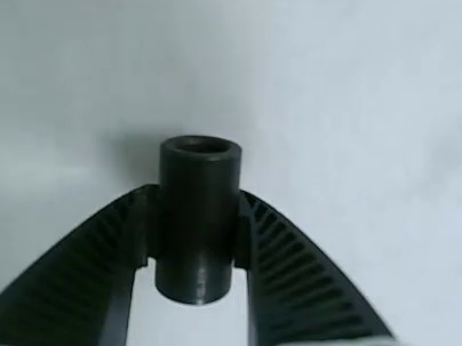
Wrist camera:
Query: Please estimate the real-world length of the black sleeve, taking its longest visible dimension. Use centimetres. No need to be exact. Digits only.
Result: 4
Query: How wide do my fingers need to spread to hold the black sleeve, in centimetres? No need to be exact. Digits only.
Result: 2
